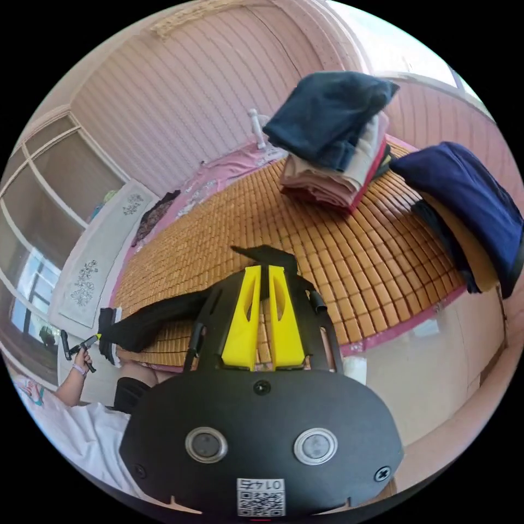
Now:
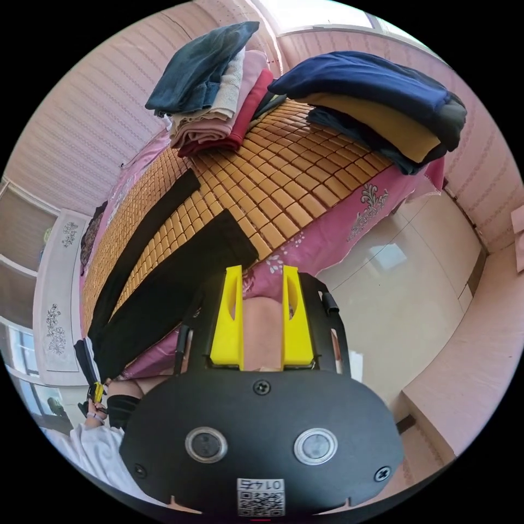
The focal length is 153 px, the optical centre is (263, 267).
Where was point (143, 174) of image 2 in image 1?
[229, 185]
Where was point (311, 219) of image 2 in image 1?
[398, 321]
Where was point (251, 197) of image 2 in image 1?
[356, 280]
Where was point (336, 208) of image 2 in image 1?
[416, 317]
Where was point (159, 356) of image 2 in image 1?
hidden
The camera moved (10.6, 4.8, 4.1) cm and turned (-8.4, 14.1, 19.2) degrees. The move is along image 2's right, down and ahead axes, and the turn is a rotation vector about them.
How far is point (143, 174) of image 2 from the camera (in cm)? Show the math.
In image 1: (229, 185)
Lens distortion: too large to triangulate
Depth ~ 49.7 cm
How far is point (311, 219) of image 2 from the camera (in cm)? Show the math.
In image 1: (398, 321)
Lens distortion: too large to triangulate
Depth ~ 17.3 cm
